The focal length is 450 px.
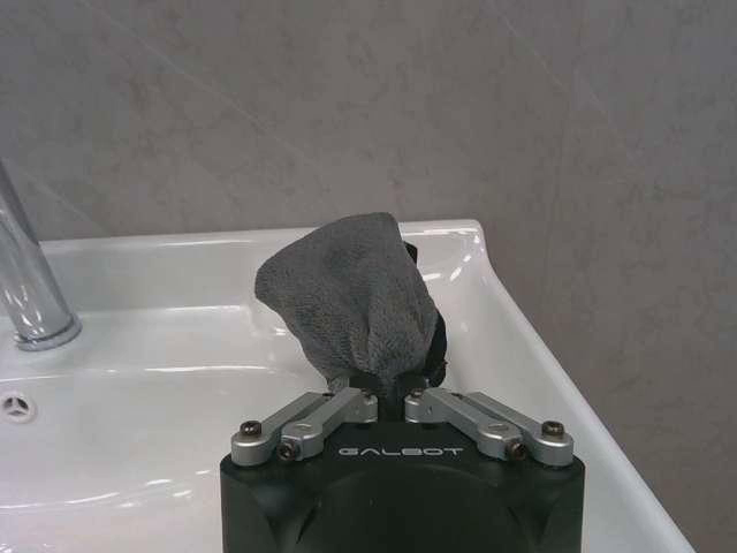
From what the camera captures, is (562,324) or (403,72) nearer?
(403,72)

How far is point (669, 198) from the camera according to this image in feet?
1.484

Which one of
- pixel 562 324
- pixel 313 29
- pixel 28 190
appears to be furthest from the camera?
pixel 562 324

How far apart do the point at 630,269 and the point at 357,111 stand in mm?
337

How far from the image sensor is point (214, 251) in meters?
0.425

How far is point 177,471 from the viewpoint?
14.41 inches

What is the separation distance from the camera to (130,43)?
365mm

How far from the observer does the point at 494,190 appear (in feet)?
1.439

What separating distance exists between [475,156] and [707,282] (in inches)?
12.32

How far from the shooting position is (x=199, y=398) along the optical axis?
36.4 centimetres

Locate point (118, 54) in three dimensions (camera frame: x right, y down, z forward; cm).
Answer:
(-20.3, -18.7, 36.8)

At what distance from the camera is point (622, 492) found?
0.201m

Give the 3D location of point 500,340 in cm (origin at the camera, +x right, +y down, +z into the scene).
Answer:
(10.0, 4.4, 32.9)

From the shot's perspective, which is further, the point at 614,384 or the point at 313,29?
the point at 614,384

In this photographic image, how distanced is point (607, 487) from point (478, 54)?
341mm

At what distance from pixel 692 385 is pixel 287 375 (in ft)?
1.703

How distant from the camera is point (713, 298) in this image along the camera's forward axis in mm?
507
